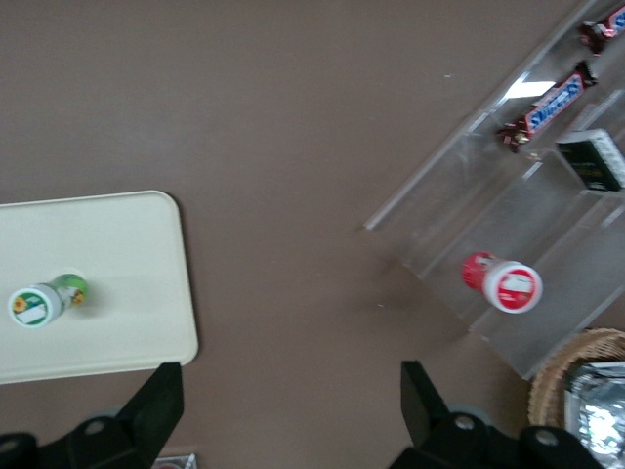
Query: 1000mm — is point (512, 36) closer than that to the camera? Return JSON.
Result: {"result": true}
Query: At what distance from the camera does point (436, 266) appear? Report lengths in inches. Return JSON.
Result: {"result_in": 22.5}
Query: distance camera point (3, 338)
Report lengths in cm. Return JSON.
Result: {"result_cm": 56.6}
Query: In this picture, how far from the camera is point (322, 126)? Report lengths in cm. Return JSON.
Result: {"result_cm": 53.9}
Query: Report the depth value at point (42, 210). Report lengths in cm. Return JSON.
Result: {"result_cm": 54.2}
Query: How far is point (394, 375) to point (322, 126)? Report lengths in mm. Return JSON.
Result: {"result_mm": 399}
